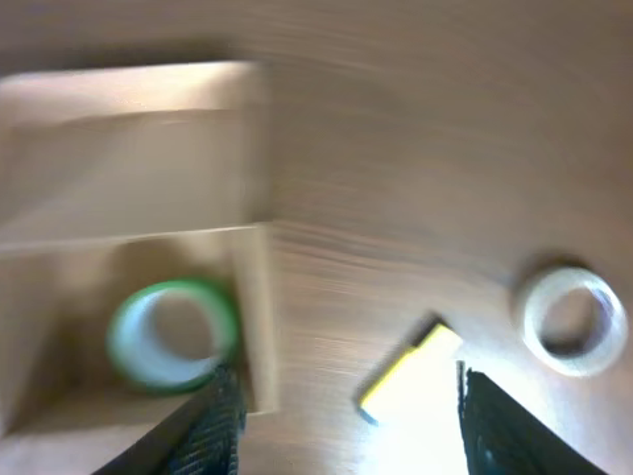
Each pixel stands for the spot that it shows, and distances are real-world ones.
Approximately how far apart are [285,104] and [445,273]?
0.212 metres

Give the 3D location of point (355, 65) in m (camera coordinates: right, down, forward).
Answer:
(0.035, -0.154, 0.380)

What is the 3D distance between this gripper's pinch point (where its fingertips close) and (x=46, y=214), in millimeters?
290

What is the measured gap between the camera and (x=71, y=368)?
0.404 metres

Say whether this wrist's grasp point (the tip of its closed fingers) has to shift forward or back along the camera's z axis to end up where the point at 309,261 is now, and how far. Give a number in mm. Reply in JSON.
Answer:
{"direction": "forward", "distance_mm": 301}

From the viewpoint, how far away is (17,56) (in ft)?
1.261

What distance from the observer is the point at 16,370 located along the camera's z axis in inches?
13.93

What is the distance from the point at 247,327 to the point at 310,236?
10.2 cm

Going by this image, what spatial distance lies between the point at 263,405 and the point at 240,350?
5.7cm

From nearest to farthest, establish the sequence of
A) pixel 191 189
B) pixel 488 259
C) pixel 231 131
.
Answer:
1. pixel 191 189
2. pixel 231 131
3. pixel 488 259

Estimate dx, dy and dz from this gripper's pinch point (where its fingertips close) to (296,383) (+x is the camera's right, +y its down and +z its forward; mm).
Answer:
(-26, 102, 311)

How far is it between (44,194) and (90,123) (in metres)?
0.079

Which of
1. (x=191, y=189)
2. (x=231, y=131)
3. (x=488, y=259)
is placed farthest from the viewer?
(x=488, y=259)

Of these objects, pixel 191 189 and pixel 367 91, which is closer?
pixel 191 189

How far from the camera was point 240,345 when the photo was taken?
40.3 centimetres

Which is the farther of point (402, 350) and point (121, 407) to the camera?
point (402, 350)

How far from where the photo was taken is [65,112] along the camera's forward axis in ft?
1.191

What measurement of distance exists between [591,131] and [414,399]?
306 millimetres

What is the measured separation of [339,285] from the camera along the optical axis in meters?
0.397

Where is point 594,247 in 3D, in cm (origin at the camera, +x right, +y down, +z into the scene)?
(26.8, 1.0, 39.0)

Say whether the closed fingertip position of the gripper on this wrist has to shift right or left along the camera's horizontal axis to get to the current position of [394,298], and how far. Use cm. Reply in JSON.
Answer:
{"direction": "right", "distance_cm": 6.6}

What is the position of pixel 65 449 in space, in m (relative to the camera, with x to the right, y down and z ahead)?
(-0.188, 0.160, 0.337)

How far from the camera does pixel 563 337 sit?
1.306 ft

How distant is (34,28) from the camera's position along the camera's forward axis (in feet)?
1.254

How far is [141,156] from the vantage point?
13.33 inches
